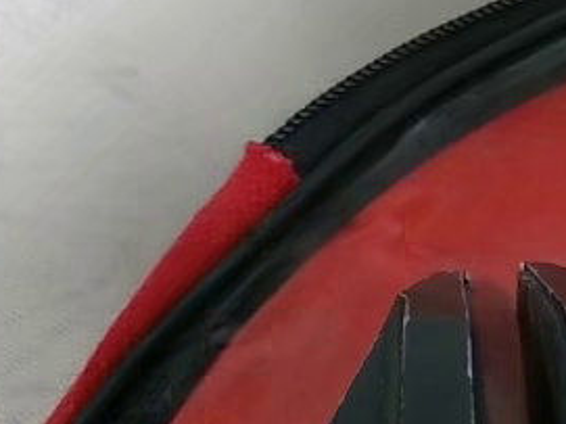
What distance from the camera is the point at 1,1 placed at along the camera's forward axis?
0.149m

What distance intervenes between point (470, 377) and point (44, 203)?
76mm

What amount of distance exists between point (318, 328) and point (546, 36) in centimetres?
5.1

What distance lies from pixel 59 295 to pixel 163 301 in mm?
22

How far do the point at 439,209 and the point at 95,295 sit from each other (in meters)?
0.048

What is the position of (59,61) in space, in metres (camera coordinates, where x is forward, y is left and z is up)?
(0.141, 0.036, 0.025)

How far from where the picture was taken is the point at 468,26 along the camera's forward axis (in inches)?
4.43

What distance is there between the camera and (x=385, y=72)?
0.112 meters

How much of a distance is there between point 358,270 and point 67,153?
0.176ft

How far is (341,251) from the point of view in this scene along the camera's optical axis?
0.340 ft

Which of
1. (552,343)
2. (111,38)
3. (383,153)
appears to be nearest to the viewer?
(552,343)

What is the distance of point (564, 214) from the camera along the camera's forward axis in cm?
10.4

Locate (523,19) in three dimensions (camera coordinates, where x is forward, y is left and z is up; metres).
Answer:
(0.110, -0.033, 0.027)

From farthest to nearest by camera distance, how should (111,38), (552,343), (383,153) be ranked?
(111,38), (383,153), (552,343)

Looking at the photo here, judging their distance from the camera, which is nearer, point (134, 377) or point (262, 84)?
point (134, 377)

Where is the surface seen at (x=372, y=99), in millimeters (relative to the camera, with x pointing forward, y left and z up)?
(110, -12, 15)

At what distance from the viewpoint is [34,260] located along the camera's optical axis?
120mm

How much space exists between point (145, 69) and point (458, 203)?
0.060 m

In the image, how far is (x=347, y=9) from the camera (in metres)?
0.139

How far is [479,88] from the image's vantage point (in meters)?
0.109

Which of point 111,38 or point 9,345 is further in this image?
point 111,38

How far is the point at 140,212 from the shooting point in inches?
4.81
